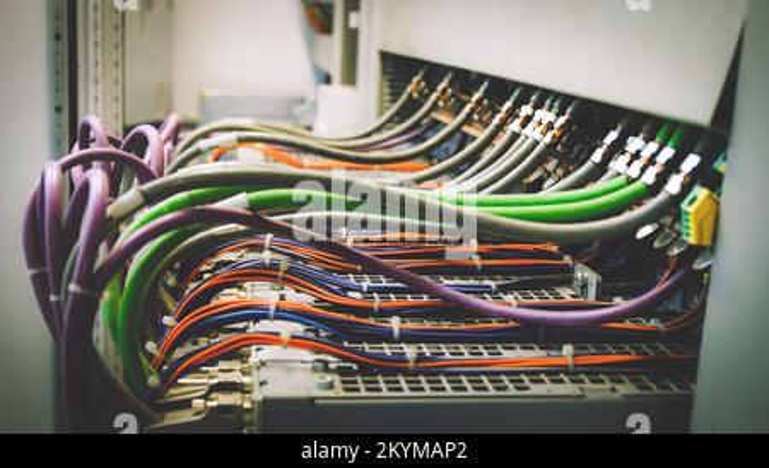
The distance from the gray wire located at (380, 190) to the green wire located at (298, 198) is 68 millimeters.
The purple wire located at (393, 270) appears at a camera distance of 1054 millimeters.
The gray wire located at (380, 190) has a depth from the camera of 1017 millimeters.
